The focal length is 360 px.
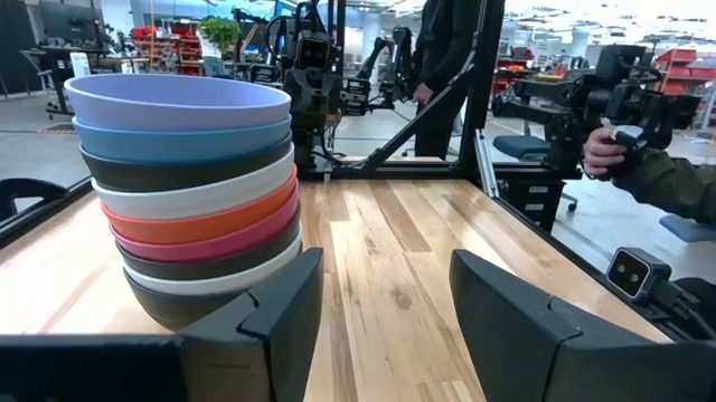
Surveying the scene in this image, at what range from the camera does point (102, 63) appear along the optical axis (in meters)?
4.434

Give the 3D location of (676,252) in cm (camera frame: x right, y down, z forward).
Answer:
(220.7, 34.1, 250.3)

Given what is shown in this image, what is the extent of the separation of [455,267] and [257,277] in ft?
0.696

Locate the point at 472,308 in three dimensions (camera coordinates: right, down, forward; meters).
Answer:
(0.028, 0.026, 0.089)

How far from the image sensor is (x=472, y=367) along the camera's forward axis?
12.24 inches

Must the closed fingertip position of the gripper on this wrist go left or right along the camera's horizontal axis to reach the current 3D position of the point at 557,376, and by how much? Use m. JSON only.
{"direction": "right", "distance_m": 0.021}

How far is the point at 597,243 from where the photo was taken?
259.6 cm

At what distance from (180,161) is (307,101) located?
0.357 m

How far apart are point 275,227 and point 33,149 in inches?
184.94

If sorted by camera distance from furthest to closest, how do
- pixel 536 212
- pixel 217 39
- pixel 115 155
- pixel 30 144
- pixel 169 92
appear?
pixel 30 144
pixel 217 39
pixel 536 212
pixel 169 92
pixel 115 155

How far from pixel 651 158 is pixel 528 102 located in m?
0.302

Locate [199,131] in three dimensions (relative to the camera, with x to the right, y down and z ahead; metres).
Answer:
(-0.096, -0.044, 0.216)

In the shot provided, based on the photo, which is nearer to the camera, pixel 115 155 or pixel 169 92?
pixel 115 155

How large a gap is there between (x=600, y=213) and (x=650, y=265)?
3.275m

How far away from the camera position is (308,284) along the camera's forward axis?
0.085 meters

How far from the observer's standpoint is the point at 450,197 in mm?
704

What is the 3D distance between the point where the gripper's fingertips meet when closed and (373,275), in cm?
33.4

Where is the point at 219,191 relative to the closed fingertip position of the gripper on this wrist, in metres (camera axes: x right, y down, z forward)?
(-0.101, -0.027, 0.125)

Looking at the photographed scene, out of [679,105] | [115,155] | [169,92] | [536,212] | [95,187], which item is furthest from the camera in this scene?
[536,212]

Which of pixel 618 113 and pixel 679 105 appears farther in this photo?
pixel 618 113

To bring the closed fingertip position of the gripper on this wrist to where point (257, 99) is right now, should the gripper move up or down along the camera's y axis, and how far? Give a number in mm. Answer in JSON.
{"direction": "up", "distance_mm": 111}

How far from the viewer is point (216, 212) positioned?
0.784 feet

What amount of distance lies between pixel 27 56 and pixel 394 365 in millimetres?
6240

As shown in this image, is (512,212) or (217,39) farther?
(217,39)

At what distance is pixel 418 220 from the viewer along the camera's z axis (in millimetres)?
594

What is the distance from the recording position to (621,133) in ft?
1.888

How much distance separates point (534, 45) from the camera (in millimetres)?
3959
